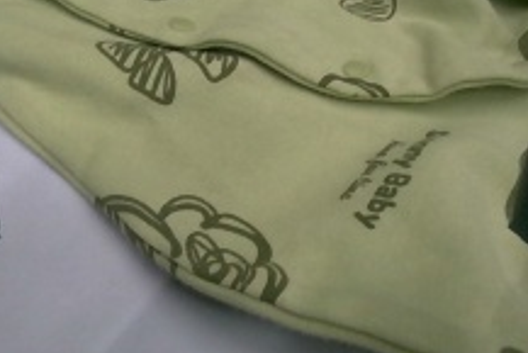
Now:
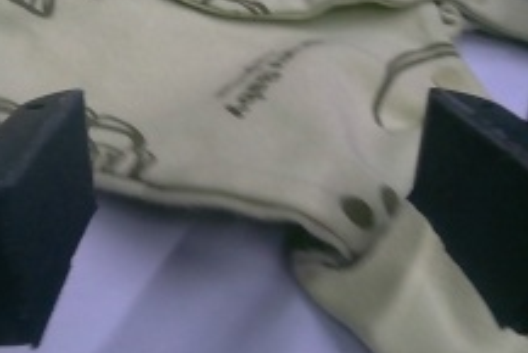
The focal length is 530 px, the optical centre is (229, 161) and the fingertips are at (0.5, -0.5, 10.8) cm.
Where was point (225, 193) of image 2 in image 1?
[369, 334]
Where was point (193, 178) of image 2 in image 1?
[332, 309]
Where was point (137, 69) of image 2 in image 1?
[257, 162]
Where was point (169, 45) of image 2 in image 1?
[288, 134]
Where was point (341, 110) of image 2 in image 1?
[482, 225]
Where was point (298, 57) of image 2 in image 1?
[425, 152]
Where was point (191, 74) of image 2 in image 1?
[311, 167]
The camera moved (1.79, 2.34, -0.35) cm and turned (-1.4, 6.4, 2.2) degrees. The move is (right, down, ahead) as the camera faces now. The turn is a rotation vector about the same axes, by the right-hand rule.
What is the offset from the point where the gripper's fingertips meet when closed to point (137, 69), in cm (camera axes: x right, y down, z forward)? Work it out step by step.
Same point in image 1: (257, 162)
Lens distortion: small
Without the rotation = (257, 162) rotated by (1.4, -6.4, -2.2) degrees = (198, 149)
Parallax in y = 149 - 69 = 80 px
Pixels from centre = 149 - 161 = -12 px
Depth = (focal length * move down - pixels from centre * move ahead) / parallax = (530 * 2.34 - (-12) * (-0.35)) / 80 = (1240.2 - 4.2) / 80 = 1236 / 80 = 15.4 cm
Right of the camera = (x - centre x) * depth / focal length = (137 - 229) * 15.4 / 530 = -2.7 cm
Down from the camera = (y - centre y) * depth / focal length = (69 - 161) * 15.4 / 530 = -2.7 cm
From the fingertips = (right, down, depth) - fingertips = (-2.7, -2.7, 15.4) - (0.5, -0.5, 10.8) = (-3.2, -2.2, 4.6) cm
Is that point where the fingertips would close? no
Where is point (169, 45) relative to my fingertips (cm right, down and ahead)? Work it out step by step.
Same point in image 1: (288, 134)
Lens distortion: small
Without the rotation = (288, 134) rotated by (1.4, -6.4, -2.2) degrees = (227, 120)
Parallax in y = 120 - 45 = 75 px
Pixels from centre = 120 - 161 = -41 px
Depth = (focal length * move down - pixels from centre * move ahead) / parallax = (530 * 2.34 - (-41) * (-0.35)) / 75 = (1240.2 - 14.35) / 75 = 1225.85 / 75 = 16.3 cm
Right of the camera = (x - centre x) * depth / focal length = (169 - 229) * 16.3 / 530 = -1.8 cm
Down from the camera = (y - centre y) * depth / focal length = (45 - 161) * 16.3 / 530 = -3.6 cm
From the fingertips = (right, down, depth) - fingertips = (-1.8, -3.6, 16.3) - (0.5, -0.5, 10.8) = (-2.3, -3.1, 5.5) cm
Is that point where the fingertips would close? no
